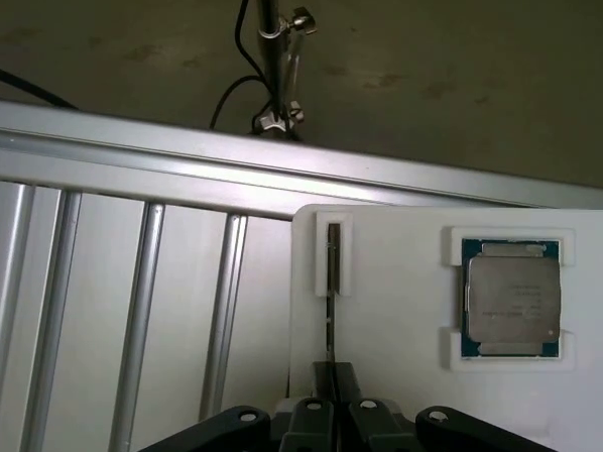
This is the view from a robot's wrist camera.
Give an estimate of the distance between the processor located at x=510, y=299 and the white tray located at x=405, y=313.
About 1.8 inches.
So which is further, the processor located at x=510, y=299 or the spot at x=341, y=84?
The spot at x=341, y=84.
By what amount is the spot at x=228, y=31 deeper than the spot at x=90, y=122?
About 34.8 inches.
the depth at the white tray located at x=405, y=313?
About 7.3 inches.
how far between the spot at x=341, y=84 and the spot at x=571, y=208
About 38.1 inches.
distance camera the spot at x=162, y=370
About 7.4 inches.
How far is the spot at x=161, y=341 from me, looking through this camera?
About 7.4 inches.
